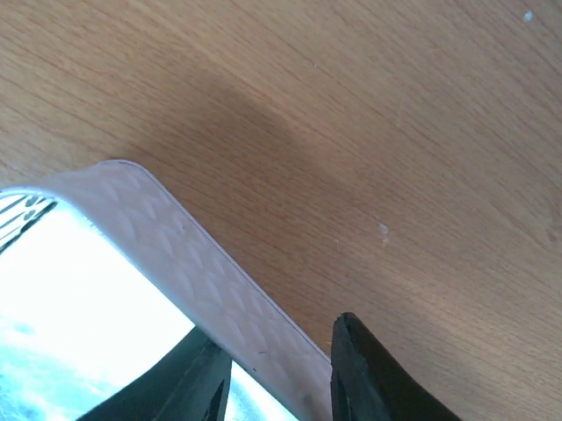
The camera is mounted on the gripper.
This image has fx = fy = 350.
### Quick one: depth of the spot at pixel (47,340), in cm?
Depth: 11.4cm.

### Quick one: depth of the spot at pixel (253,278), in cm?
Depth: 12.3cm.

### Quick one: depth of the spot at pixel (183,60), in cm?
Depth: 10.5cm.

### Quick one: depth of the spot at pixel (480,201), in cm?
Depth: 12.5cm.

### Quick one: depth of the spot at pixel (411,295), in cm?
Depth: 13.1cm.

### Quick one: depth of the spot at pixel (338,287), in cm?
Depth: 12.7cm.

